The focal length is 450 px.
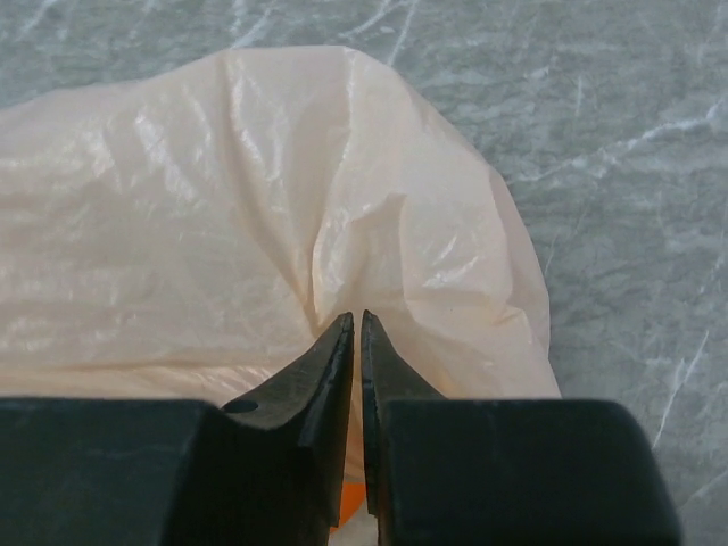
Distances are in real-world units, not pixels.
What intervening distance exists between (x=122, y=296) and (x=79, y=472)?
0.211m

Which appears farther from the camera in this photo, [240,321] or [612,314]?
[612,314]

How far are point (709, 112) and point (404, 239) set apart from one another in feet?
0.760

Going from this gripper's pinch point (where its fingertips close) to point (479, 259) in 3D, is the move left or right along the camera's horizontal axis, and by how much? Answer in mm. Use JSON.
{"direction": "right", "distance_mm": 46}

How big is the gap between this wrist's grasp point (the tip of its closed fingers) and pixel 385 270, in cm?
4.0

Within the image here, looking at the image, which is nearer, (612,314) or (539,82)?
(612,314)

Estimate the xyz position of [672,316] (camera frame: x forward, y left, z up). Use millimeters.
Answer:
(247, -167, -26)

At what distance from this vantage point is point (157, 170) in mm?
208

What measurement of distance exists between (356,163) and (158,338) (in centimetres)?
12.5

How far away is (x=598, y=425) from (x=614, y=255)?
0.840 feet

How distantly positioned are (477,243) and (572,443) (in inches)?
5.72

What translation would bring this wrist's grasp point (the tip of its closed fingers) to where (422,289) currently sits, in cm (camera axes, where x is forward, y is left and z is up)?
(2.5, -2.5, 1.1)

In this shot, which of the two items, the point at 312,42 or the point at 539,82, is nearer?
the point at 539,82

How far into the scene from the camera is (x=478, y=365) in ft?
0.550

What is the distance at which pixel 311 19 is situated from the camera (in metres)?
0.308

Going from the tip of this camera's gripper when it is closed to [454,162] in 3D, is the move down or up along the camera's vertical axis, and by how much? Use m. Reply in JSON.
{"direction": "up", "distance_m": 0.062}

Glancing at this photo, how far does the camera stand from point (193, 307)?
8.28 inches

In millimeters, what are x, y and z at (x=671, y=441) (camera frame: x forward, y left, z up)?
(233, -157, -90)

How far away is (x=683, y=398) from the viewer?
0.778 feet

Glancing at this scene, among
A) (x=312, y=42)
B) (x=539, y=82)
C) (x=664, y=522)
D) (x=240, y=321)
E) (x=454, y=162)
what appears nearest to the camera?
(x=664, y=522)

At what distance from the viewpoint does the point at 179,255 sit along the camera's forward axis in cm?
21.0

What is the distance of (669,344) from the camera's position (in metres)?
0.244

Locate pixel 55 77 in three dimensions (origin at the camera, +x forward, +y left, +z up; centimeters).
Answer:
(31.3, 22.5, 13.7)

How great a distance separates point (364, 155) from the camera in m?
0.191

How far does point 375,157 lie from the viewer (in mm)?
188

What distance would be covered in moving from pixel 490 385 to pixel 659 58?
0.254 m

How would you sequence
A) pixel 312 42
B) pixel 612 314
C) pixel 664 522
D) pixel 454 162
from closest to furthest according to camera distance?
pixel 664 522 → pixel 454 162 → pixel 612 314 → pixel 312 42
